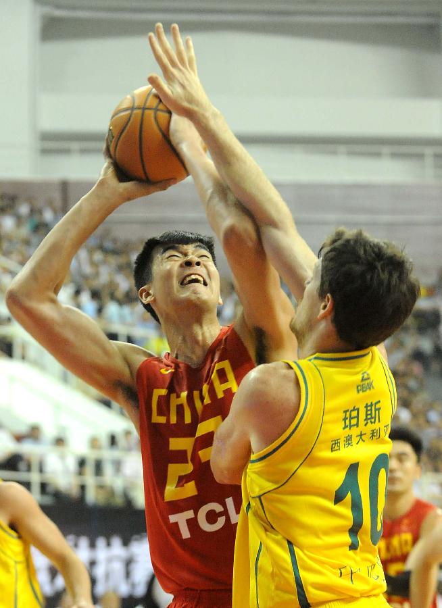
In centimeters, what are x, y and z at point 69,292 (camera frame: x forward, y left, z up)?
(1155, 211, 16)

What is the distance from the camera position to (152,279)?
3.05 metres

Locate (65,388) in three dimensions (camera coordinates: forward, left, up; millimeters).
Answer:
(11367, 2141, -1166)

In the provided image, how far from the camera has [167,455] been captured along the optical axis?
108 inches

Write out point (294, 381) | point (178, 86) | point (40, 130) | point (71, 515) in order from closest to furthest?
1. point (294, 381)
2. point (178, 86)
3. point (71, 515)
4. point (40, 130)

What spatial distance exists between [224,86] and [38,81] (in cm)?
343

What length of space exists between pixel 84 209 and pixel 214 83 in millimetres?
13140

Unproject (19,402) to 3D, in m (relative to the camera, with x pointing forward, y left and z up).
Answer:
(10.98, 2.67, -1.31)

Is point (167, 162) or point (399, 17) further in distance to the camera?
point (399, 17)

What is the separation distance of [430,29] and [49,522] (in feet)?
48.5

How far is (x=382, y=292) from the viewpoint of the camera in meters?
2.02

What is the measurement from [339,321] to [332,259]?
157 mm

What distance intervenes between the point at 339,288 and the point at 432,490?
364 inches

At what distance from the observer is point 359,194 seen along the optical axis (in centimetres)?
1228

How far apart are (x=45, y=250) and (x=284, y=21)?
14.2m

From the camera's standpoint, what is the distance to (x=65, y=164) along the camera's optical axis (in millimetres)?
14719

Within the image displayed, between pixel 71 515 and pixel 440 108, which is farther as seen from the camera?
pixel 440 108

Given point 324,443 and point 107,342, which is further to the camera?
point 107,342

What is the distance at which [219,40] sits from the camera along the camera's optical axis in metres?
15.8

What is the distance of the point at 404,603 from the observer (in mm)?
4230

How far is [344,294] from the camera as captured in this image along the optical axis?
80.0 inches

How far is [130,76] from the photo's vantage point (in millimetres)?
15500

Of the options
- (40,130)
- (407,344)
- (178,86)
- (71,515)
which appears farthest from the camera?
(40,130)
